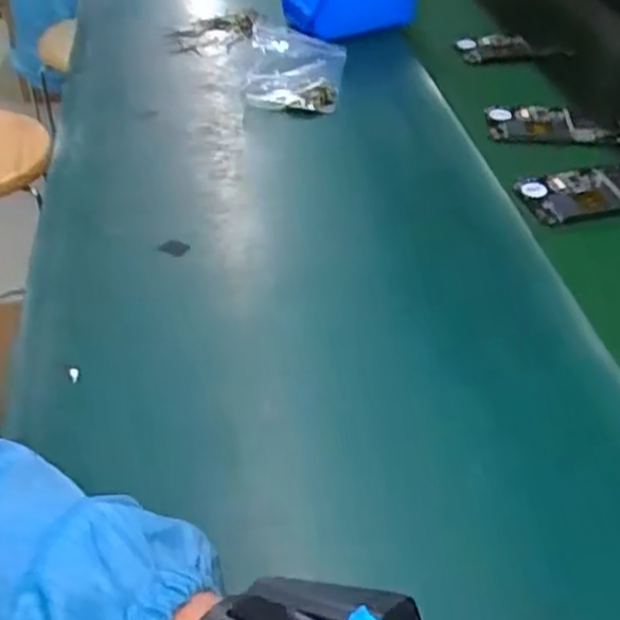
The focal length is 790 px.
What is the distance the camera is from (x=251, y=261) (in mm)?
560

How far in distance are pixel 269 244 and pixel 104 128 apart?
9.92 inches

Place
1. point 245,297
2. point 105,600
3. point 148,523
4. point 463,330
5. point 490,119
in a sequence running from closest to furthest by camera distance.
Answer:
1. point 105,600
2. point 148,523
3. point 463,330
4. point 245,297
5. point 490,119

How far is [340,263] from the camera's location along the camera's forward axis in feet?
1.772

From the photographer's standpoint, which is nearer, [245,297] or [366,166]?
[245,297]

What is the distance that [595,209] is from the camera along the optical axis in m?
0.604

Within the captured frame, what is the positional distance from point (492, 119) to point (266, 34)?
249mm

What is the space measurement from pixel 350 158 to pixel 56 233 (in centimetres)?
24.2

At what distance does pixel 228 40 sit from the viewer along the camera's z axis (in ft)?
2.756

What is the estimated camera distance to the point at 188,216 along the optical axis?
60.3 centimetres

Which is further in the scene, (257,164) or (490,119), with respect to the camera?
(490,119)

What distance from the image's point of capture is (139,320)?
1.727 feet

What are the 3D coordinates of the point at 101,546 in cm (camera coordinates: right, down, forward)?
(-7.6, 8.6, 29.3)

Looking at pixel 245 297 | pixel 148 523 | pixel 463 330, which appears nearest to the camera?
pixel 148 523

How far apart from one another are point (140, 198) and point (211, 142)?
0.101m

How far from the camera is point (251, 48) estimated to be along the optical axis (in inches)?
31.46

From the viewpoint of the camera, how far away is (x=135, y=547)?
0.299 meters

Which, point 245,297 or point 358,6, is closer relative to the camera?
point 245,297

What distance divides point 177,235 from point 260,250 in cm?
6.4

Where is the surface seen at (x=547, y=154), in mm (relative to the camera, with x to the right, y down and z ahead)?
(210, -138, 690)

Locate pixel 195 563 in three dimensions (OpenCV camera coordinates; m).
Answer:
(-0.045, 0.099, 0.313)

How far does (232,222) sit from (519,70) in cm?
37.4

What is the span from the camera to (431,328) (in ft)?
1.592
